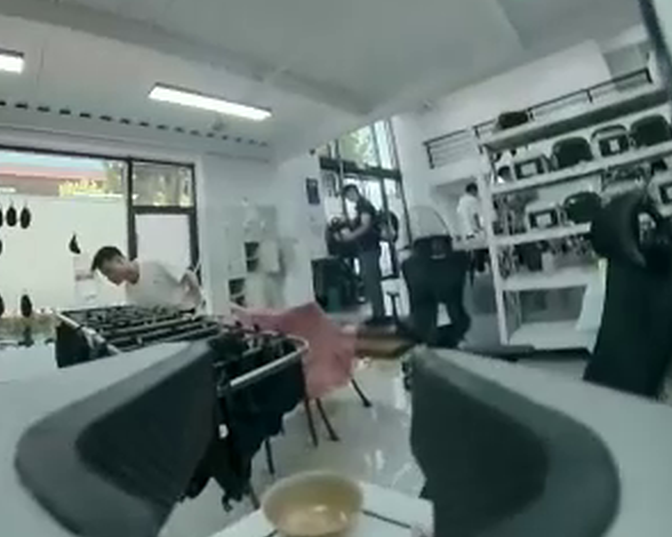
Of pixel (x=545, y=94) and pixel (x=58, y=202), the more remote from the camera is pixel (x=545, y=94).
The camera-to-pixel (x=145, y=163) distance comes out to 12 feet.
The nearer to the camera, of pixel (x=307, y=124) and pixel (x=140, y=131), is pixel (x=140, y=131).
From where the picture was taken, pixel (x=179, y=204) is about 14 feet away.
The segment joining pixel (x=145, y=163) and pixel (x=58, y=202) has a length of 4 feet.
